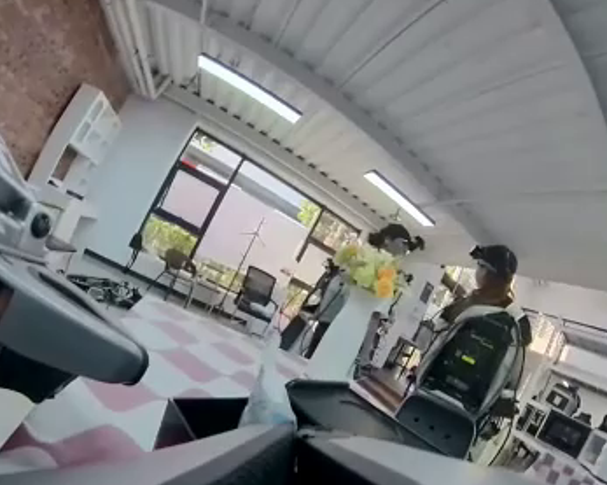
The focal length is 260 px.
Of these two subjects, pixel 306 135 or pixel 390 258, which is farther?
pixel 306 135

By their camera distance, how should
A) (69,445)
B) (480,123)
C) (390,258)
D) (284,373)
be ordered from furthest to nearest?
1. (480,123)
2. (390,258)
3. (284,373)
4. (69,445)

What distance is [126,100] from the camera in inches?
140.41

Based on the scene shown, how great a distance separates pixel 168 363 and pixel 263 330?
146.12 inches

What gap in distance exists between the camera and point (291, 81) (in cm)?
251.2

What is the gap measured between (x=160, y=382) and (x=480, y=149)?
9.842 feet

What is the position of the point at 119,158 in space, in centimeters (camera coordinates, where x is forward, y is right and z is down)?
(362.5, -283.2, -140.8)

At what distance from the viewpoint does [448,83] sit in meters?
1.894

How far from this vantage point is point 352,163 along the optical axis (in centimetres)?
387.9

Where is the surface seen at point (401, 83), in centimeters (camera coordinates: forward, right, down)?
(215.4, 85.4, -142.1)

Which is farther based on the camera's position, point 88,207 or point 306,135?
point 306,135

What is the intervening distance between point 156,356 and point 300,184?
14.732 ft

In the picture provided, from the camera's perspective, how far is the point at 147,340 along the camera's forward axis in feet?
1.116

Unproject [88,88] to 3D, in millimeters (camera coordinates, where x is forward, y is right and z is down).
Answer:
(2305, -2344, -1828)

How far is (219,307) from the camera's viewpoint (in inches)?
156.64

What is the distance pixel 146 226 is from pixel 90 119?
196.6 centimetres

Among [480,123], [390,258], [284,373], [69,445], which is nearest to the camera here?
[69,445]

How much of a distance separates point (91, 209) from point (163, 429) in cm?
399.4

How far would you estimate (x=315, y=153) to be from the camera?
410.6cm

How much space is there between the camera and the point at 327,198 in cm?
474.4

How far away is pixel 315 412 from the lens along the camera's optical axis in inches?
8.84

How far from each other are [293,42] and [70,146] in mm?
2575

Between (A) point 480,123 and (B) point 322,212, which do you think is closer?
(A) point 480,123
